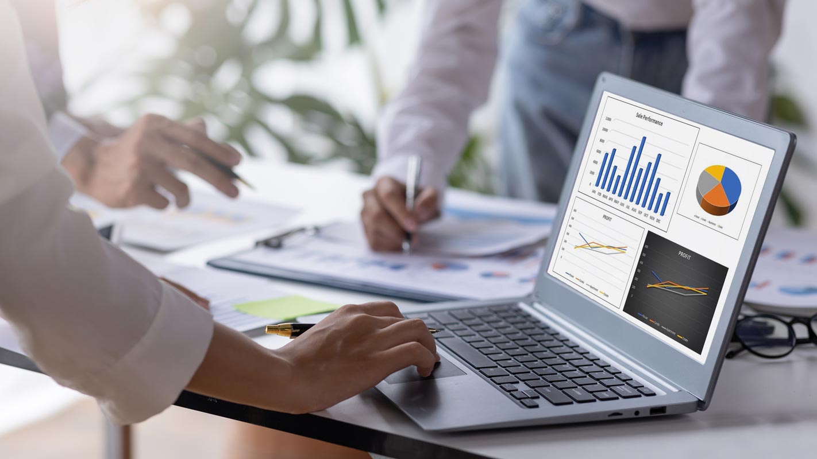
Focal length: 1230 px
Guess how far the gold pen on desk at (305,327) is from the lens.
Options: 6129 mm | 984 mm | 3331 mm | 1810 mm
984 mm
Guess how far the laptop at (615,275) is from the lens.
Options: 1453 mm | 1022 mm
1022 mm
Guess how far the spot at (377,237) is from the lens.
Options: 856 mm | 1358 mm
1358 mm
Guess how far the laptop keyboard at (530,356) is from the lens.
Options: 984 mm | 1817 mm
984 mm
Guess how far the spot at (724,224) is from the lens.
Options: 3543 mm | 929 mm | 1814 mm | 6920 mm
929 mm
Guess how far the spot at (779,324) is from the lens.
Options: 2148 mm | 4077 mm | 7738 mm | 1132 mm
1132 mm
